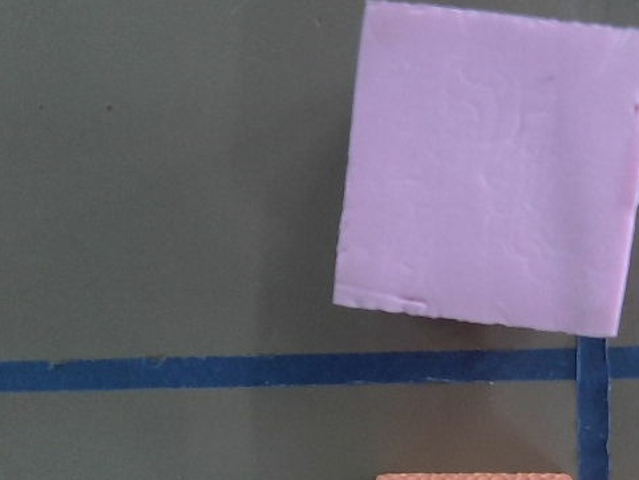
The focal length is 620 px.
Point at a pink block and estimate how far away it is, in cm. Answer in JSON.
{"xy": [497, 150], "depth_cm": 12.7}
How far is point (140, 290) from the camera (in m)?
0.188
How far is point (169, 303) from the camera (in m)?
0.188
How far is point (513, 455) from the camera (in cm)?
18.8
